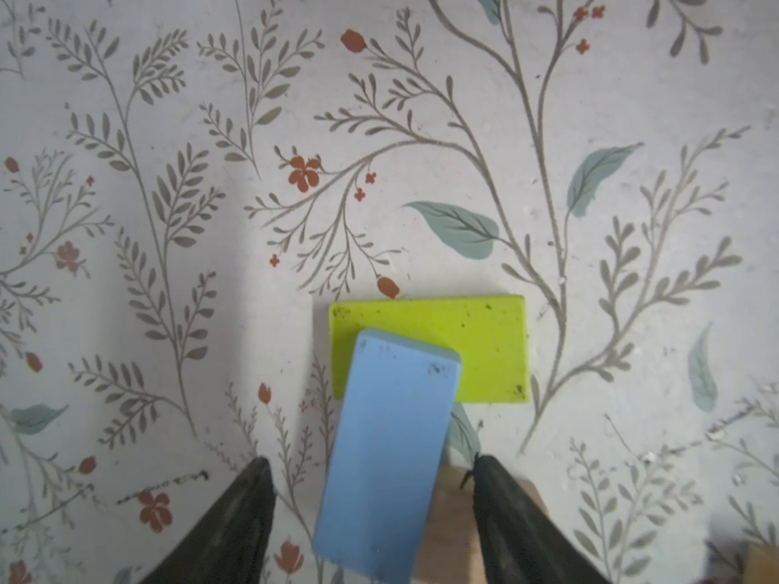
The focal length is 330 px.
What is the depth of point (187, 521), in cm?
13.3
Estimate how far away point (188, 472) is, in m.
0.133
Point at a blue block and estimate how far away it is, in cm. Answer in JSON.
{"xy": [403, 378], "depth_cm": 8.6}
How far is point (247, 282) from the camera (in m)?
0.128
